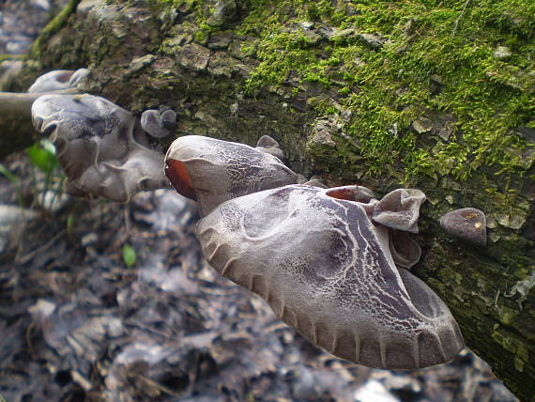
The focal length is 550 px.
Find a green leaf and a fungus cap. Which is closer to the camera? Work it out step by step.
Green leaf: pixel (43, 156), depth: about 24.6 cm
Fungus cap: pixel (330, 273), depth: about 12.1 cm
Comparison: 12.1 < 24.6
Closer: fungus cap
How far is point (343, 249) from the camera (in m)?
0.122
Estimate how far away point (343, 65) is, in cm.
14.6
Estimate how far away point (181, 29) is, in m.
0.176
